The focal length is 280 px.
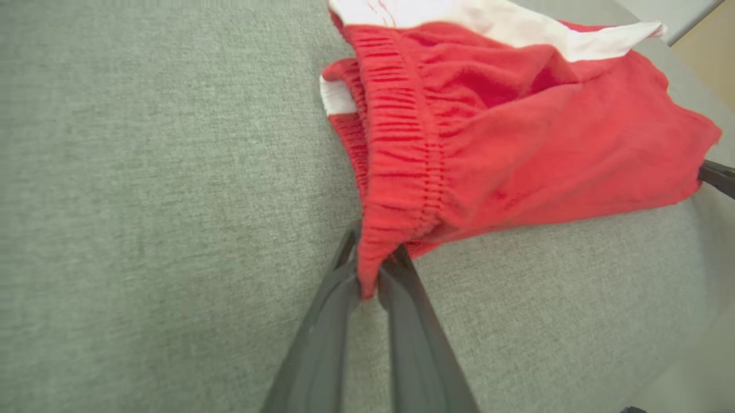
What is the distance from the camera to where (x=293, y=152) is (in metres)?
0.11

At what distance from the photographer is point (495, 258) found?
0.12m

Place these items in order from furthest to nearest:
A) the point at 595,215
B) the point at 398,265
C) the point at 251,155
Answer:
1. the point at 595,215
2. the point at 251,155
3. the point at 398,265

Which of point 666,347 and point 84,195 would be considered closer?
point 84,195

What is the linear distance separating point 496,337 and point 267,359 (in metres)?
0.09

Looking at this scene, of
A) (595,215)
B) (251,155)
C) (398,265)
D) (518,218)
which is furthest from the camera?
(595,215)

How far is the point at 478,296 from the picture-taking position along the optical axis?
0.11 m

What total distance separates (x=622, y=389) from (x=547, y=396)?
57 millimetres

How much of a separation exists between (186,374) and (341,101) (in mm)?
109

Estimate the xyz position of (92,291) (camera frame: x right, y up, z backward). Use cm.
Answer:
(-7.8, -2.7, -7.7)

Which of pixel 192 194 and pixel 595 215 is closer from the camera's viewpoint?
pixel 192 194

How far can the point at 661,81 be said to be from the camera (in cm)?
21.1

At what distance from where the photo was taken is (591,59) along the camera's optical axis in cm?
18.6

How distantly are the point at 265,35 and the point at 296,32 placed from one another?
0.051 feet

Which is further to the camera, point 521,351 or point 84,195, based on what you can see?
point 521,351

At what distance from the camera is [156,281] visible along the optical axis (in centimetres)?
8.3

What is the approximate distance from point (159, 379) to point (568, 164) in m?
0.18

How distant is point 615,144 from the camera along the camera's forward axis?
0.15m

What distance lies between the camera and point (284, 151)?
108 mm

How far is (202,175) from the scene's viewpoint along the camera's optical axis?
0.10 metres

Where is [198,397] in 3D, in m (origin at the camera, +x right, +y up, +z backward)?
(-0.048, -0.058, -0.078)

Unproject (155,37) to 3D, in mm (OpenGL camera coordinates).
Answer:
(-87, 67, -113)

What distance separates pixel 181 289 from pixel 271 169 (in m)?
0.05
